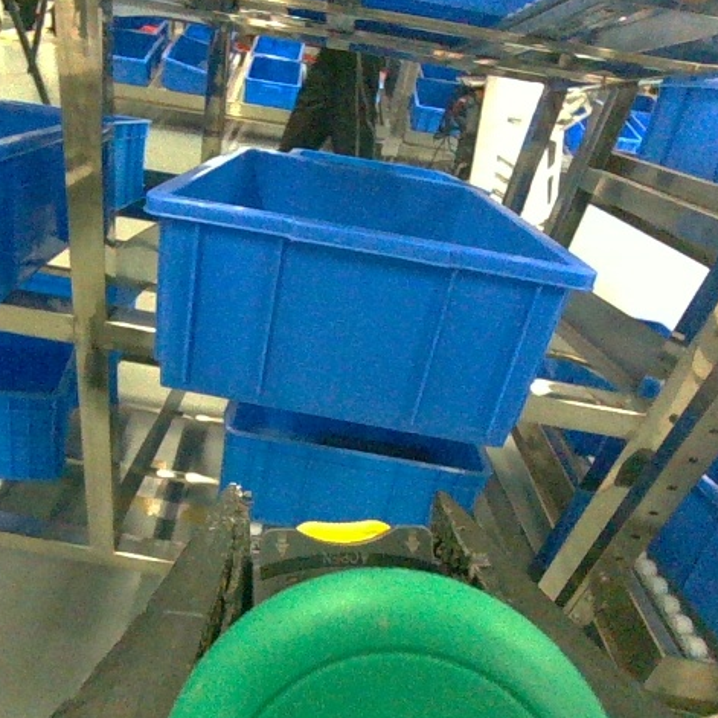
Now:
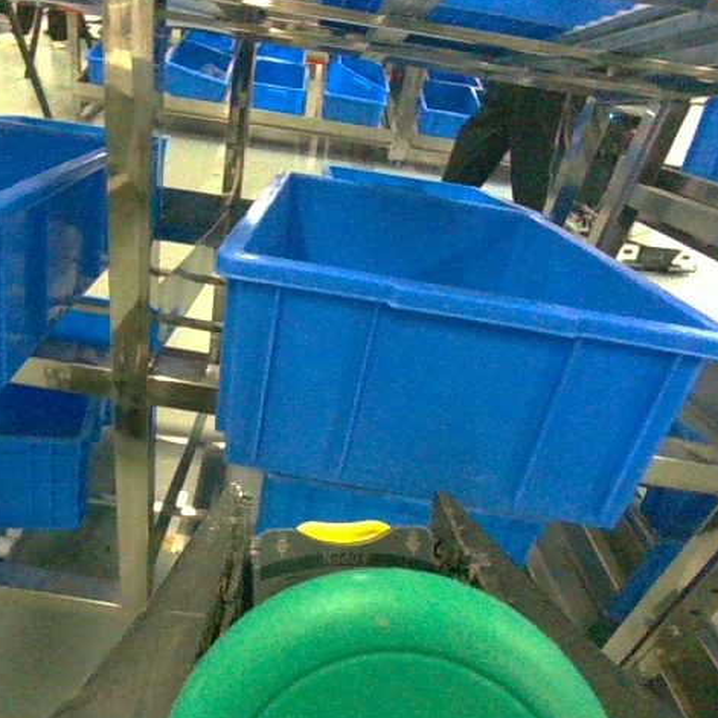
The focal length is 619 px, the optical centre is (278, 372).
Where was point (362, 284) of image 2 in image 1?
[266, 219]
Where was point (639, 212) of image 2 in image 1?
[592, 196]
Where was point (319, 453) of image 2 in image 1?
[241, 375]
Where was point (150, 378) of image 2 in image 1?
[107, 324]
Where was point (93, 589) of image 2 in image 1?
[69, 533]
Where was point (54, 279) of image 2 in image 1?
[23, 234]
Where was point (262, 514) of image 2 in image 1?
[225, 467]
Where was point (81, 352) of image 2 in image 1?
[47, 301]
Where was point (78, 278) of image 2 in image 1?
[50, 238]
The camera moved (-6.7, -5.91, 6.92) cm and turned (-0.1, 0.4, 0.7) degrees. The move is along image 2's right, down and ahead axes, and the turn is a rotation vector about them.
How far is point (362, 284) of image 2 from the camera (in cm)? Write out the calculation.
Same point in image 1: (266, 219)
Lens distortion: small
With the camera's turn undone = (266, 219) rotated by (0.1, -0.4, -0.7) degrees = (260, 218)
Parallax in x = 260 − 362 = -102 px
Pixels from centre = 260 − 278 = -18 px
Depth = (focal length × move right − pixels from centre × move ahead) / parallax = (619 × (-6.7) − (-18) × 6.92) / (-102) = (-4147.3 − (-124.56)) / (-102) = -4022.74 / (-102) = 39.4 cm
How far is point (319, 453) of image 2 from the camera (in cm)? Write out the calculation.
Same point in image 1: (241, 375)
Lens distortion: small
With the camera's turn undone = (241, 375) rotated by (0.1, -0.4, -0.7) degrees = (237, 374)
Parallax in x = 237 − 319 = -82 px
Pixels from centre = 237 − 278 = -41 px
Depth = (focal length × move right − pixels from centre × move ahead) / parallax = (619 × (-6.7) − (-41) × 6.92) / (-82) = (-4147.3 − (-283.72)) / (-82) = -3863.58 / (-82) = 47.1 cm
